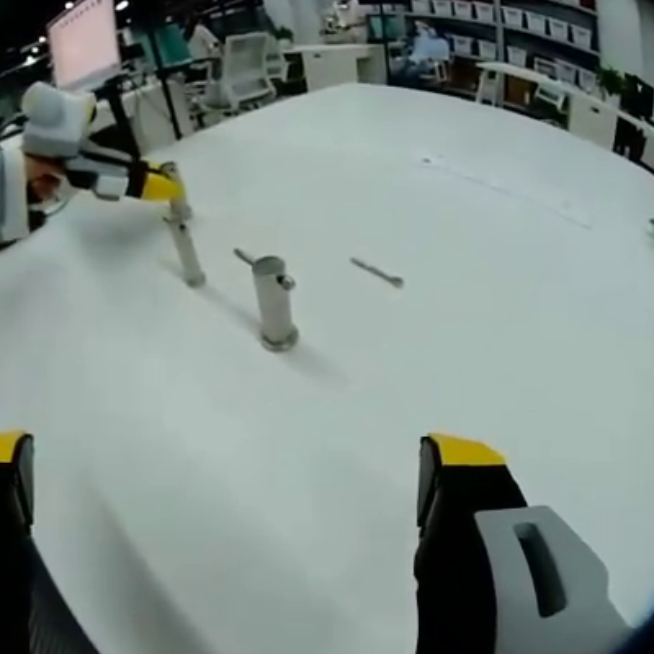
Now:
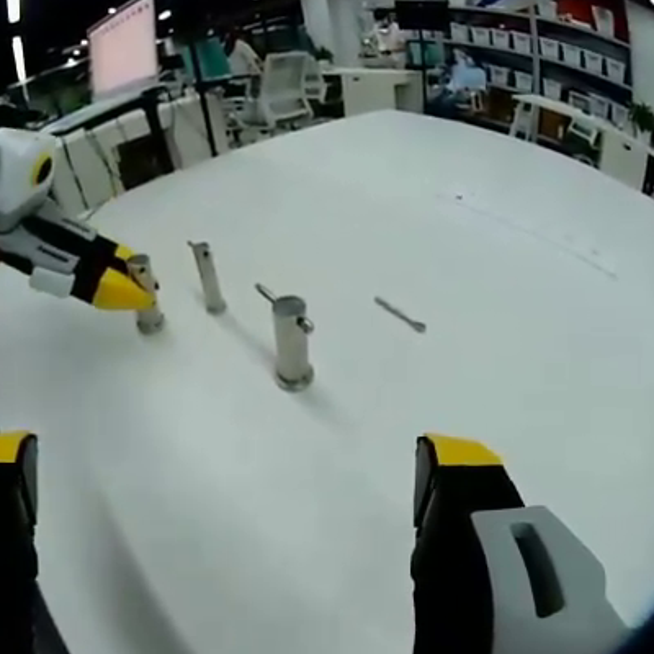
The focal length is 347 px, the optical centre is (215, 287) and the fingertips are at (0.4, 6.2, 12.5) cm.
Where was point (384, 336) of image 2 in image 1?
[362, 292]
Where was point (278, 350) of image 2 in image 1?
[261, 313]
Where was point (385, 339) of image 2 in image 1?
[363, 295]
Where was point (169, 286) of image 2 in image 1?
[148, 264]
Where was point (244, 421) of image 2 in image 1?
[233, 385]
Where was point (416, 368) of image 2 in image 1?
[395, 324]
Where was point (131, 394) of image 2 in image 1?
[119, 370]
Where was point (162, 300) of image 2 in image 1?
[142, 278]
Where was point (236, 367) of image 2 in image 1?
[218, 335]
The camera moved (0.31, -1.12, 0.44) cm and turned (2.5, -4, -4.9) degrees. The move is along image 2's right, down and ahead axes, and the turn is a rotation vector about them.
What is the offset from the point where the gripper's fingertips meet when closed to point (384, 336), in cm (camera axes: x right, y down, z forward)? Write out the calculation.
Same point in image 1: (362, 292)
Lens distortion: too large to triangulate
Depth by eye ≈ 23.6 cm
Right of the camera ≈ 12.5 cm
Down from the camera ≈ 3.7 cm
From the fingertips = (right, down, depth) - fingertips = (12.5, 3.7, 23.6) - (0.4, 6.2, 12.5) = (12.1, -2.5, 11.1) cm
Between the fingers? no
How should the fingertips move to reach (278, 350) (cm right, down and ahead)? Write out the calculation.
Same point in image 1: (261, 313)
Lens distortion: too large to triangulate
Depth by eye ≈ 20.8 cm
Right of the camera ≈ 3.9 cm
Down from the camera ≈ 3.9 cm
From the fingertips = (right, down, depth) - fingertips = (3.9, 3.9, 20.8) - (0.4, 6.2, 12.5) = (3.5, -2.3, 8.3) cm
Between the fingers? no
